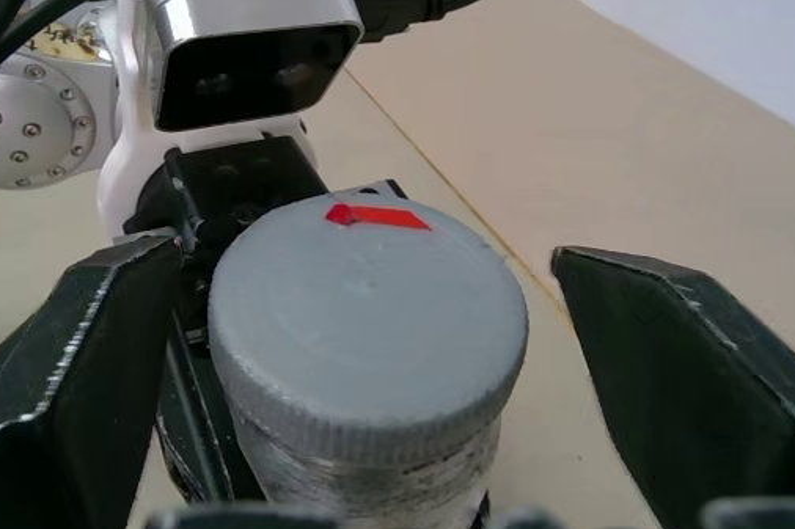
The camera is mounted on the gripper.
How broad is the ribbed grey lid? Report lengths in mm. Just the number.
45
depth of the ribbed grey lid
Report lengths in mm. Just the number.
85
